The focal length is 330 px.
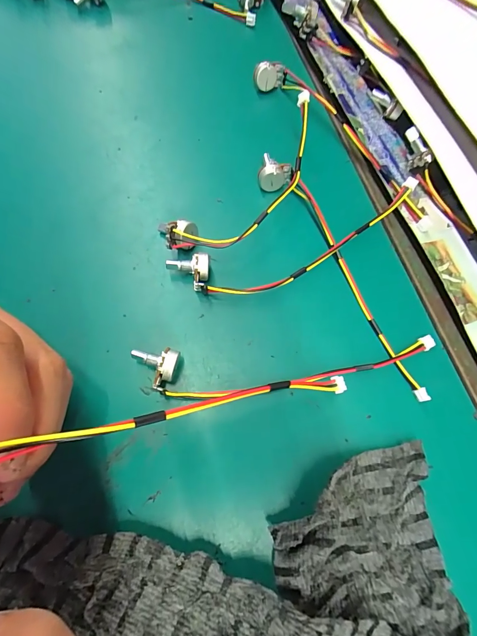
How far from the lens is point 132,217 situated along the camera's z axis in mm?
214

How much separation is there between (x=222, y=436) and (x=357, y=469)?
0.225ft

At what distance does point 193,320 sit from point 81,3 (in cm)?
29.2

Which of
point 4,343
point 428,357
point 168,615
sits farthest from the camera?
point 428,357

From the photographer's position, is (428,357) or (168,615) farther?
(428,357)

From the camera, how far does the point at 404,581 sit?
0.495ft

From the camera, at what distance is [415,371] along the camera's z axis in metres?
0.185

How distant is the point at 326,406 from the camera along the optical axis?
7.10 inches

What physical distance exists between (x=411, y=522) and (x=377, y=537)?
0.070ft

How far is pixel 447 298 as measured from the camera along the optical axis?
0.627 ft

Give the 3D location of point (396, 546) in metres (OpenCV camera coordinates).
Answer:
(0.074, 0.107, 0.155)

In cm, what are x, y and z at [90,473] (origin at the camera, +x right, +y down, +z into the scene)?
(-7.4, 7.8, 16.7)

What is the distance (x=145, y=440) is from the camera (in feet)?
0.562

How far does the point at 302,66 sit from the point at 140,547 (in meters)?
0.323

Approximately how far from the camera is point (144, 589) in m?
0.147

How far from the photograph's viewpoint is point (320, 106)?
23.7 cm

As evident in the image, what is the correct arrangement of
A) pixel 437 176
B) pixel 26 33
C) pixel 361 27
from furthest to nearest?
pixel 26 33
pixel 361 27
pixel 437 176

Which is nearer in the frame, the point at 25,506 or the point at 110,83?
the point at 25,506

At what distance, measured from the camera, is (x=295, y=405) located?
0.180 meters

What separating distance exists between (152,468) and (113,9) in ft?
1.167

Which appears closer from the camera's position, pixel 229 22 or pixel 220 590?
pixel 220 590

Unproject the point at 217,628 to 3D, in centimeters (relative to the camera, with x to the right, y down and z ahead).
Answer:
(-0.9, 13.4, 14.4)

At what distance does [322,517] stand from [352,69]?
0.297 metres
